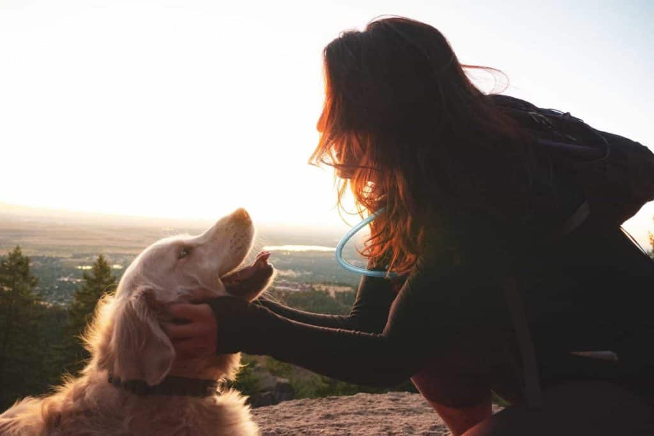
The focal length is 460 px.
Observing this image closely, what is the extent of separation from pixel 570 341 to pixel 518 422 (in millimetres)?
483

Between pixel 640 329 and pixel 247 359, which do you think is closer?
pixel 640 329

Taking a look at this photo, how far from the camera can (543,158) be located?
2.30 metres

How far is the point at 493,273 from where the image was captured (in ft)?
7.30

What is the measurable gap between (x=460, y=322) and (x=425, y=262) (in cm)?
33

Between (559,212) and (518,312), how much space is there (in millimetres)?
515

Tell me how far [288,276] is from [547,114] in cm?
236

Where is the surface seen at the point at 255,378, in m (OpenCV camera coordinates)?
(-1.64, 3.66, 10.57)

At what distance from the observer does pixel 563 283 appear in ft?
7.32

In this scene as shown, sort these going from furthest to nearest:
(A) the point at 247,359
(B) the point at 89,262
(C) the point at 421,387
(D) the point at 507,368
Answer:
(B) the point at 89,262, (A) the point at 247,359, (C) the point at 421,387, (D) the point at 507,368

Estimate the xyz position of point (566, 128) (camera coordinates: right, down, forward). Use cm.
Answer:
(130, -49, 252)

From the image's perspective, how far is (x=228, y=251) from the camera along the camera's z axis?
9.29 feet

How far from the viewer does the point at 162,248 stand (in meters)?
2.80

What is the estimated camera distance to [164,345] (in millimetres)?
2121

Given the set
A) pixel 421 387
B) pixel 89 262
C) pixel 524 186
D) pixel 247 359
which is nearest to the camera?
pixel 524 186

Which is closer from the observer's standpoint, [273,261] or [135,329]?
[135,329]

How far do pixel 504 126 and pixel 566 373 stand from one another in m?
1.28

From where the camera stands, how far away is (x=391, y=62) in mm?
2395

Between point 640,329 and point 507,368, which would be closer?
point 640,329

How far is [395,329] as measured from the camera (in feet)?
7.54

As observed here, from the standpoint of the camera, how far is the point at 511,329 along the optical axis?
2.30m

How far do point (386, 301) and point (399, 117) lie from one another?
58.0 inches

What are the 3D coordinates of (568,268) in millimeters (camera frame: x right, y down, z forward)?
(1167, 244, 2240)
